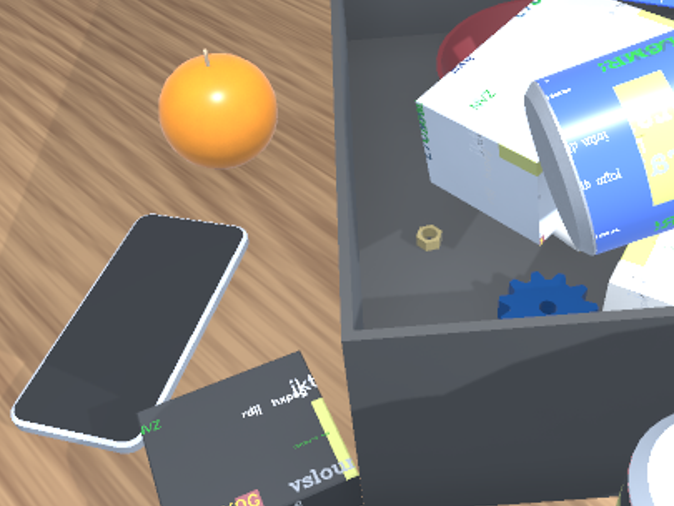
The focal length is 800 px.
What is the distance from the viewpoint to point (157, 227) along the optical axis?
1.542 ft

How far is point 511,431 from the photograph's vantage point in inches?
11.85

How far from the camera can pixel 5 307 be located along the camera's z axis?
448mm

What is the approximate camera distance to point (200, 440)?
0.35 m

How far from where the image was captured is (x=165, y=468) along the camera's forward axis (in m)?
0.34

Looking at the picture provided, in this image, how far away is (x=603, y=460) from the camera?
318mm
